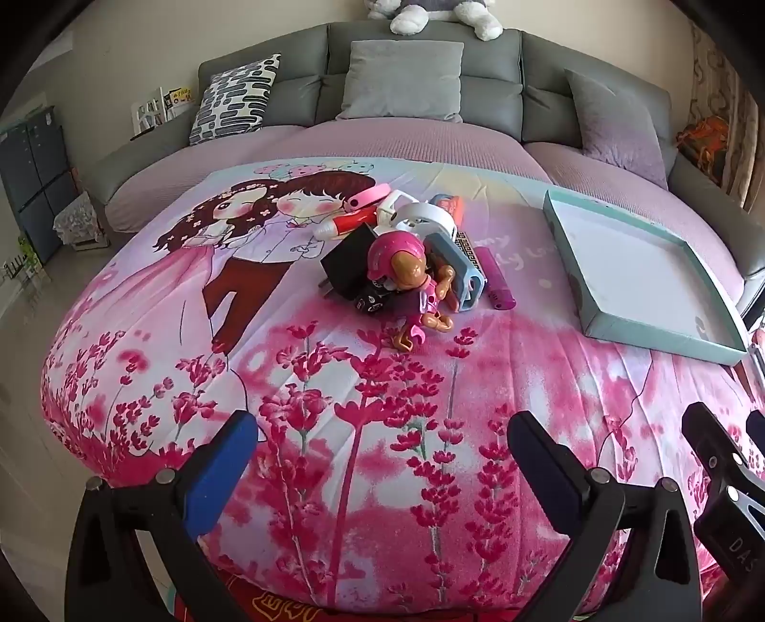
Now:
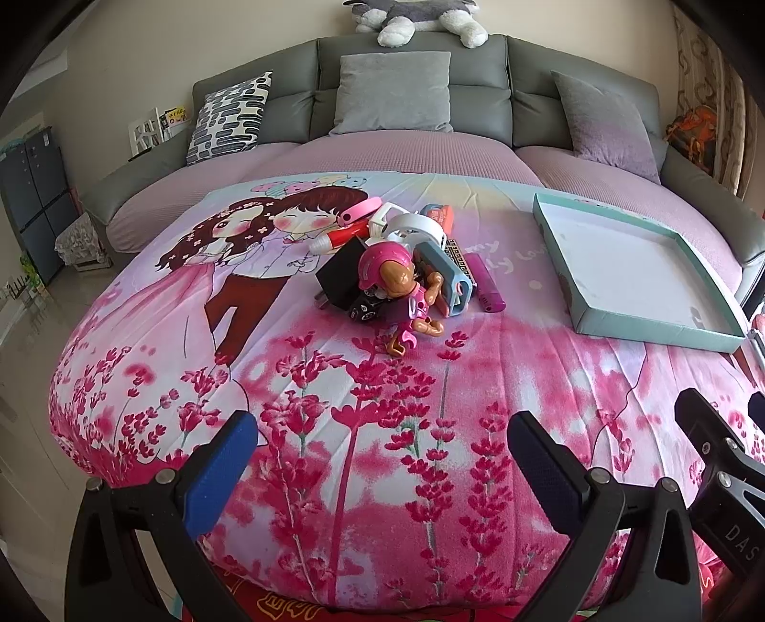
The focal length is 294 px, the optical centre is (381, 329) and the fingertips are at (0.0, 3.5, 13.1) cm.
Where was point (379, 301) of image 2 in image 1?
[387, 292]
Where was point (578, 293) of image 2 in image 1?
[589, 295]
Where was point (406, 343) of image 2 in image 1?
[414, 338]
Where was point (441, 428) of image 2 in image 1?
[448, 429]
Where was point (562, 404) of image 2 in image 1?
[569, 408]
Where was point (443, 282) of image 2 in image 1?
[455, 276]
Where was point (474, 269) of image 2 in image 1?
[484, 263]
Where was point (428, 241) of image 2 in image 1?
[439, 232]
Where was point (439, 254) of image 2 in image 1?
[451, 247]
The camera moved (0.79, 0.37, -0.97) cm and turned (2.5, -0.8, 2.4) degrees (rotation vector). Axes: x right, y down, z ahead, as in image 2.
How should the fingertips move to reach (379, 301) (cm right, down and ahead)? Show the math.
In image 1: (387, 292)
Lens distortion: small
Corrected for the turn = (387, 292) rotated by (-2.5, 0.8, -2.4) degrees = (390, 305)
Disparity in x = 390 - 379 = 11 px
Pixels from centre = 390 - 381 = 9 px
Depth = (focal length * move right - pixels from centre * move ahead) / disparity = (294 * 0.79 - 9 * (-0.97)) / 11 = (232.26 - (-8.73)) / 11 = 240.99 / 11 = 21.9 cm
Right of the camera = (x - centre x) * depth / focal length = (379 - 381) * 21.9 / 294 = -0.1 cm
Down from the camera = (y - centre y) * depth / focal length = (301 - 329) * 21.9 / 294 = -2.1 cm
From the fingertips = (right, down, depth) - fingertips = (-0.1, -2.1, 21.9) - (0.0, 3.5, 13.1) = (-0.1, -5.6, 8.8) cm
If I closed now, would that point be between the fingertips? no
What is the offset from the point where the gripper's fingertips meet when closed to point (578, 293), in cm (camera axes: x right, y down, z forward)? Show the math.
In image 1: (589, 295)
Lens distortion: too large to triangulate
Estimated depth ~ 20.5 cm
Right of the camera ~ 16.5 cm
Down from the camera ~ -3.0 cm
From the fingertips = (right, down, depth) - fingertips = (16.5, -3.0, 20.5) - (0.0, 3.5, 13.1) = (16.5, -6.5, 7.4) cm
If I closed now, would that point be between the fingertips? no
